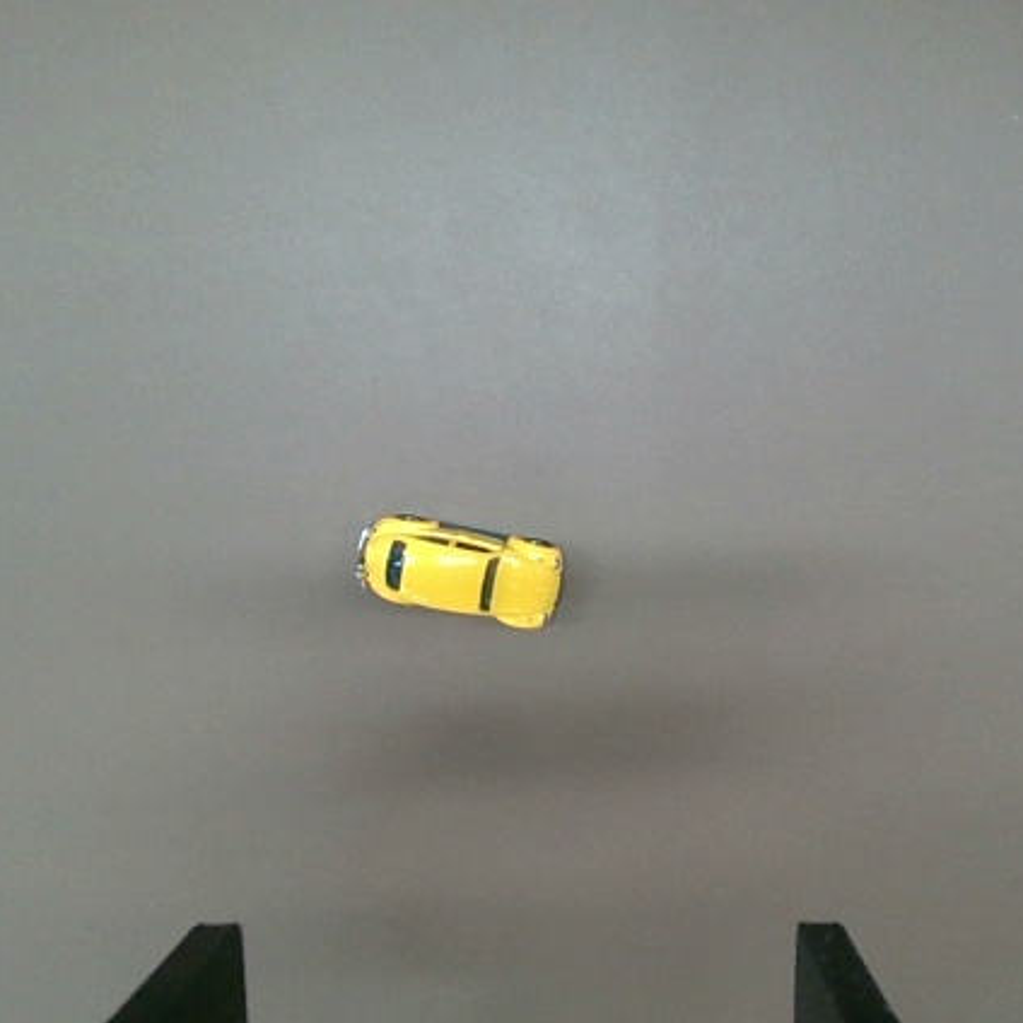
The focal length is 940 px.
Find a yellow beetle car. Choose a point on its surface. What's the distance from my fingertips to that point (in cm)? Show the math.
Where the fingertips would meet: at (523, 943), depth ≈ 16.4 cm
Yellow beetle car: at (437, 565), depth ≈ 48.5 cm
Ahead = object depth - fingertip depth = 48.5 - 16.4 = 32.1 cm
Right of the fingertips ≈ -6.4 cm
Down from the fingertips ≈ -7.5 cm
Straight-line distance = √(ahead² + right² + down²) = √(32.1² + (-6.4)² + (-7.5)²) = 33.6 cm
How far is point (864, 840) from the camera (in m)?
0.564
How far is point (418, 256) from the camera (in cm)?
48.9
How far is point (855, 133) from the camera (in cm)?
48.2
